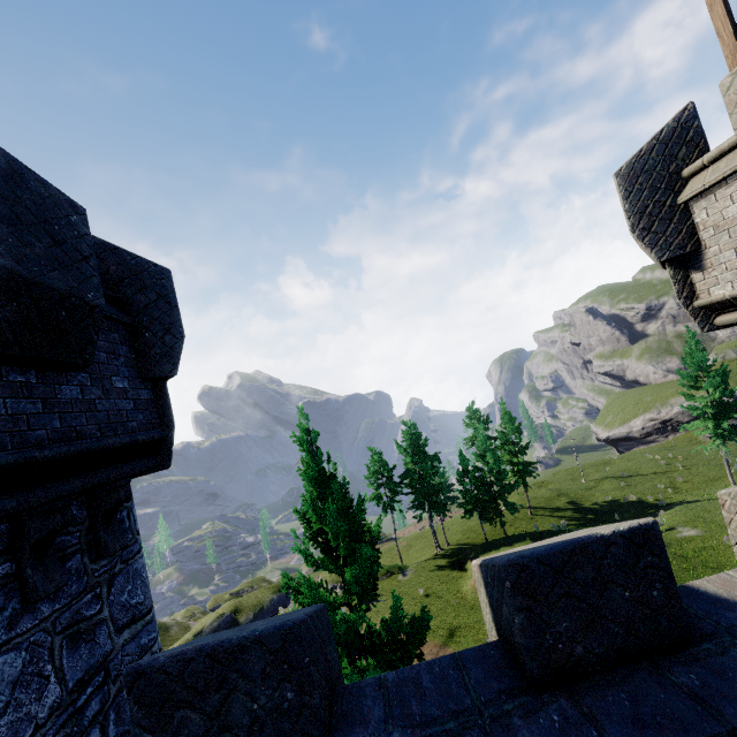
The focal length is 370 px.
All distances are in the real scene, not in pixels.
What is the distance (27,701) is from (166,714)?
5.46ft

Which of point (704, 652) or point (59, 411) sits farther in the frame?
point (59, 411)

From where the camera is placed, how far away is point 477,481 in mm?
34562

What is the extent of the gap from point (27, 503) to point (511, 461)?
43.5 metres

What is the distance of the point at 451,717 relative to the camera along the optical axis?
110 inches

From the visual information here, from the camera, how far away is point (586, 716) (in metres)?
2.56

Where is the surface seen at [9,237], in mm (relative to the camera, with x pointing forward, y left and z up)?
(2998, 2918, 1063)

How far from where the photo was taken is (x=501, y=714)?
2.73 meters

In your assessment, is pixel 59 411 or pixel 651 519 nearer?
pixel 651 519

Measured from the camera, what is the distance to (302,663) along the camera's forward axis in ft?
9.14

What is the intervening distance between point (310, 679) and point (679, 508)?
4141cm

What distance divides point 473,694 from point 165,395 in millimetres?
5374

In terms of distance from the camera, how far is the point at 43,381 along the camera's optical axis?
11.9 feet

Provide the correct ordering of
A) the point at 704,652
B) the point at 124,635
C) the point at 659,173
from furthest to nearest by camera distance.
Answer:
the point at 659,173 > the point at 124,635 > the point at 704,652

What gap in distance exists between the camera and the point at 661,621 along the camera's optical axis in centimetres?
293

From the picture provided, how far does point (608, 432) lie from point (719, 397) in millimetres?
35883

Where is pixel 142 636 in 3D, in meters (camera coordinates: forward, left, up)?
(4.85, 2.98, -3.52)

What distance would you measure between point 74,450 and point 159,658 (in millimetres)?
2174

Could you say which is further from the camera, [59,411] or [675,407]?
[675,407]

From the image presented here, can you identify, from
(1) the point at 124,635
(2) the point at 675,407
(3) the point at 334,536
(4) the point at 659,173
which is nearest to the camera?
(1) the point at 124,635

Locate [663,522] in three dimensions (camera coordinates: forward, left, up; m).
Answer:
(29.84, -23.92, -12.45)

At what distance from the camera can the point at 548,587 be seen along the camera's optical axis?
292cm

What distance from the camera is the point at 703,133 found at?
579 centimetres
